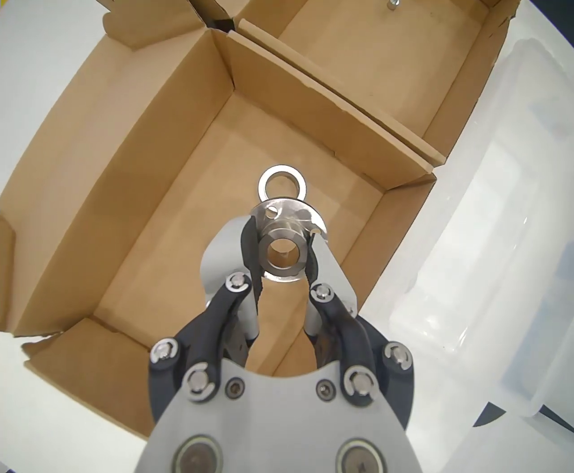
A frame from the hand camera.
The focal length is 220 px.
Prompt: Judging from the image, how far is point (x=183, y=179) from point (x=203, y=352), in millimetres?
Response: 204 millimetres.

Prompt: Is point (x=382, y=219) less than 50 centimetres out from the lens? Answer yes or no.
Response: Yes.

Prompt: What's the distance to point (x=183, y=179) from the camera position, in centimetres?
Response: 22.5 centimetres.

